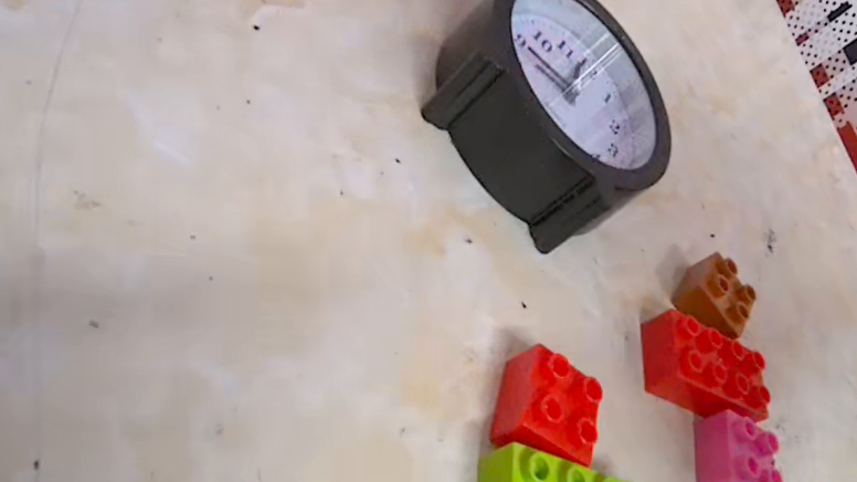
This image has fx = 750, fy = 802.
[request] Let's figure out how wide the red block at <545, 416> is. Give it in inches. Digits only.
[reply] 1.4
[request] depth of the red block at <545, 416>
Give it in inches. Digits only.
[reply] 9.8
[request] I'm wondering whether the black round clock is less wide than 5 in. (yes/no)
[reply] yes
